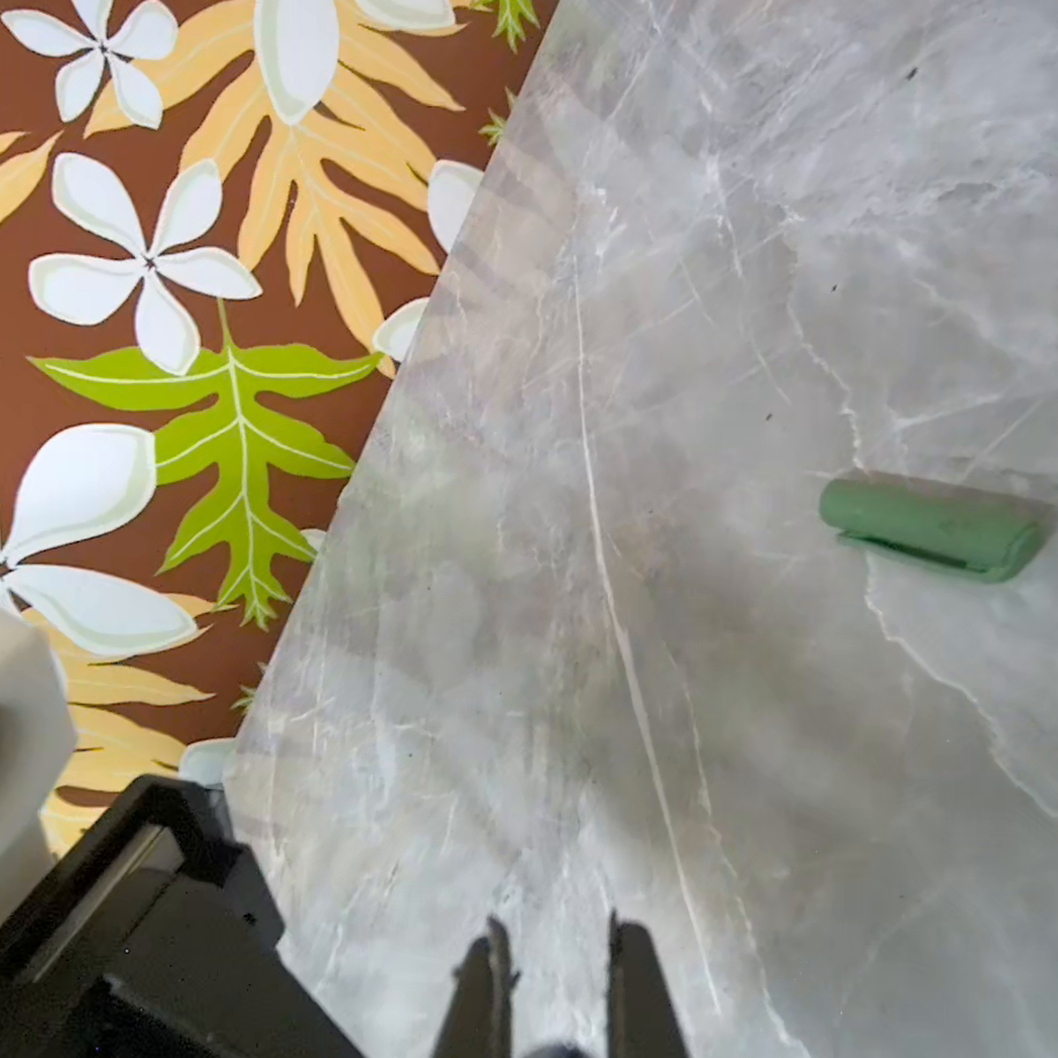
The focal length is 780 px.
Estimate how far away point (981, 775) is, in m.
0.18
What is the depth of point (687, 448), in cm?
30.1
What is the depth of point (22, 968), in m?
0.13
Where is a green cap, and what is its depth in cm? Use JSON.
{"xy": [933, 538], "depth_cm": 20.0}
